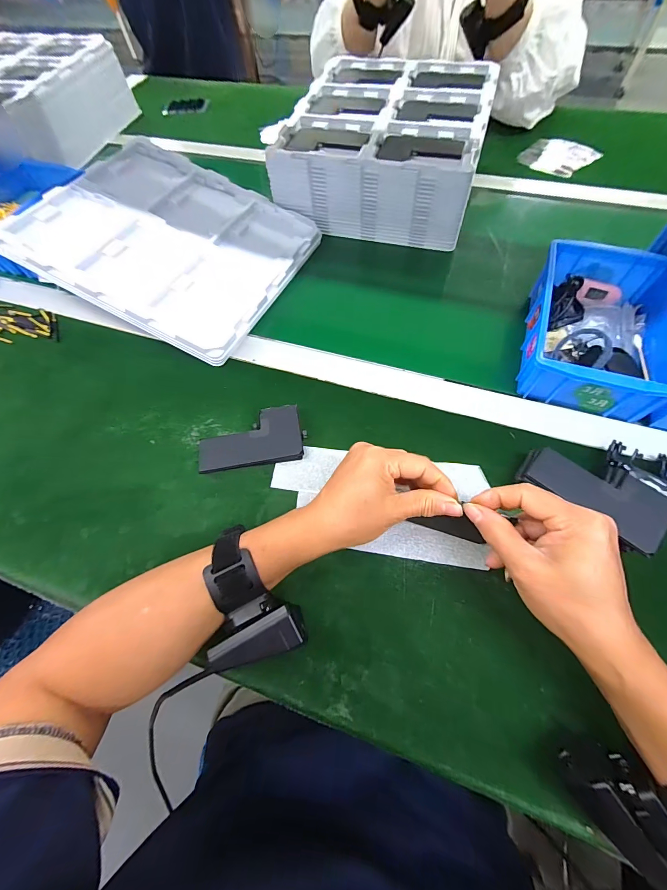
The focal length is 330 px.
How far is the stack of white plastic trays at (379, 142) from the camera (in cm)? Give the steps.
Edges: (261, 134), (486, 134)
Physical size ≈ 36.7 cm
Size in pixels = 486 − 261 = 225 px
Depth = focal length × physical size ÷ size in pixels = 330 × 36.7 ÷ 225 = 53.8 cm
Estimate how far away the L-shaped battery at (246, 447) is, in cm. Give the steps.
Edges: (198, 447), (302, 432)
Physical size ≈ 11.3 cm
Size in pixels = √((302 − 198)² + (447 − 432)²) = 105 px
Depth = focal length × physical size ÷ size in pixels = 330 × 11.3 ÷ 105 = 35.5 cm
